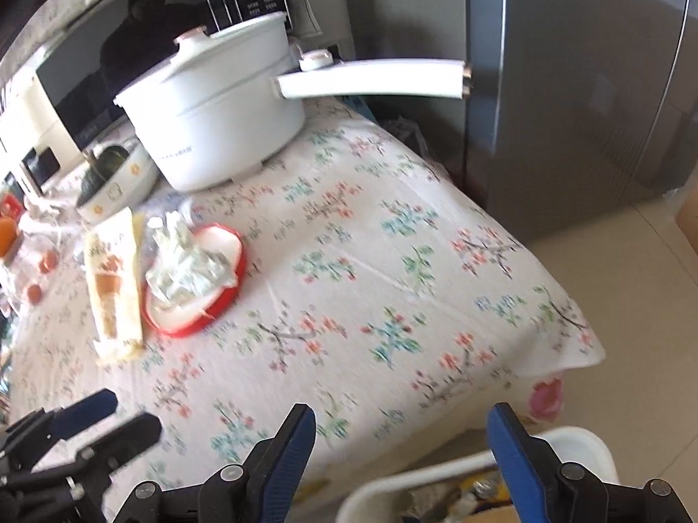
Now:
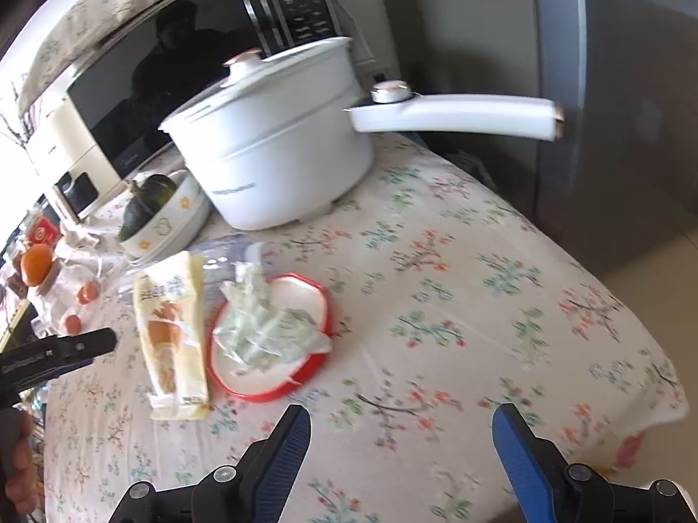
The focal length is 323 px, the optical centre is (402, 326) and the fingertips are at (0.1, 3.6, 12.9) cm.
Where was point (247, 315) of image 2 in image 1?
[170, 256]
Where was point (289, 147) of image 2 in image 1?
[222, 113]
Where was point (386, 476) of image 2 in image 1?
[276, 396]
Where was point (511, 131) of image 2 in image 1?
[425, 90]
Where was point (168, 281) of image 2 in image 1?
[114, 238]
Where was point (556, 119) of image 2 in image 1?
[464, 77]
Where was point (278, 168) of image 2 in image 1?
[212, 132]
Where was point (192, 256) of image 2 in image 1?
[134, 213]
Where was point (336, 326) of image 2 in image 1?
[248, 267]
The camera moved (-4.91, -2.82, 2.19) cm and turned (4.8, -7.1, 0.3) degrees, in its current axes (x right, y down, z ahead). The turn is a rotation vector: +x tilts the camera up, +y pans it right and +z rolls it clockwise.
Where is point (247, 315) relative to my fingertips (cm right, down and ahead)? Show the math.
Match in image 1: (170, 256)
Lens distortion: too large to triangulate
Estimated depth ~ 20.2 cm
Right of the camera ~ -10.6 cm
Down from the camera ~ -0.7 cm
From the fingertips = (right, down, depth) - fingertips = (-10.6, -0.7, 20.2) - (0.1, 3.6, 12.9) = (-10.7, -4.3, 7.3) cm
Between the fingers? no
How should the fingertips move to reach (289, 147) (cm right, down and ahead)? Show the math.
Match in image 1: (222, 113)
Lens distortion: too large to triangulate
Estimated depth ~ 25.7 cm
Right of the camera ~ -10.7 cm
Down from the camera ~ -16.8 cm
From the fingertips = (right, down, depth) - fingertips = (-10.7, -16.8, 25.7) - (0.1, 3.6, 12.9) = (-10.8, -20.4, 12.8) cm
Between the fingers? no
